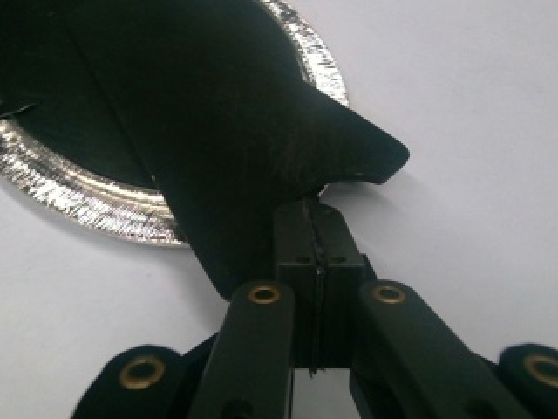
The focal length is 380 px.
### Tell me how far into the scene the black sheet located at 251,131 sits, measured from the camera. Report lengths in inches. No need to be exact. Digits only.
4

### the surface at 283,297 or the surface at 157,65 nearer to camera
surface at 283,297

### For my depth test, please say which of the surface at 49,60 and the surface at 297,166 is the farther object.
surface at 49,60

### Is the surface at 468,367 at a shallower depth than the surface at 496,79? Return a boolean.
true

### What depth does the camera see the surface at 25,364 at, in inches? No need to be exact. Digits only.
4

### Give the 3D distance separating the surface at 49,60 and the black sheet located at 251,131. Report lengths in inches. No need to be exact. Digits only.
3

